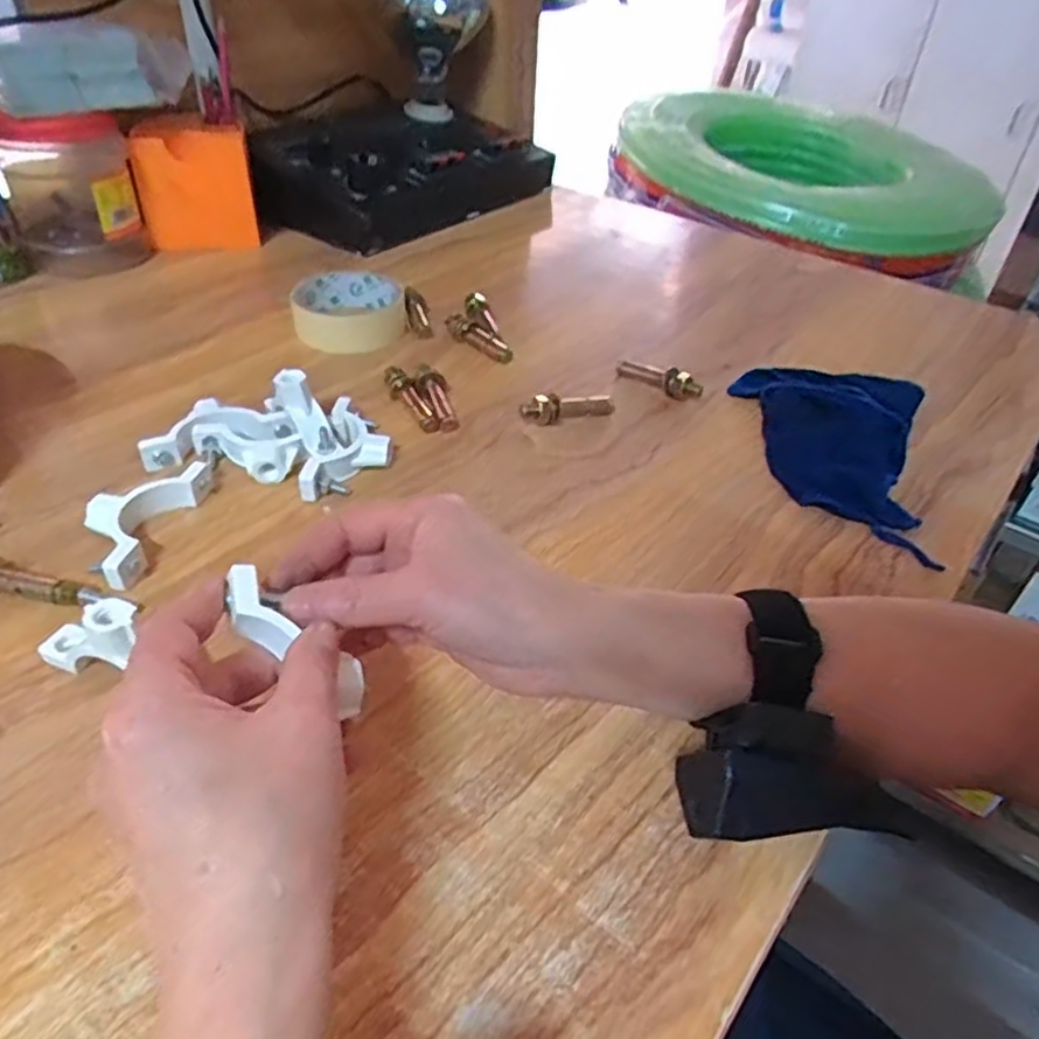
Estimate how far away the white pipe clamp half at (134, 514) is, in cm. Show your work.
Edges: (84, 525), (214, 480)
Actual span ≈ 7.2 cm
Span in the image = √((214 - 84)² + (525 - 480)²) = 138 px
Focal length ≈ 760 px
Distance from the camera = focal length · actual span / span in the image = 760 · 7.2 / 138 = 39.7 cm
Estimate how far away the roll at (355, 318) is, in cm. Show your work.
Edges: (291, 312), (405, 312)
Actual span ≈ 8.9 cm
Span in the image = 405 - 291 = 114 px
Distance from the camera = focal length · actual span / span in the image = 760 · 8.9 / 114 = 59.3 cm
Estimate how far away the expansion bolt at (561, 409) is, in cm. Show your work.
Edges: (519, 412), (613, 403)
Actual span ≈ 6.3 cm
Span in the image = √((613 - 519)² + (412 - 403)²) = 94 px
Distance from the camera = focal length · actual span / span in the image = 760 · 6.3 / 94 = 50.9 cm
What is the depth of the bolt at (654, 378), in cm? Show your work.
Edges: (618, 363), (702, 394)
Actual span ≈ 6.4 cm
Span in the image = √((702 - 618)² + (394 - 363)²) = 90 px
Distance from the camera = focal length · actual span / span in the image = 760 · 6.4 / 90 = 54.0 cm
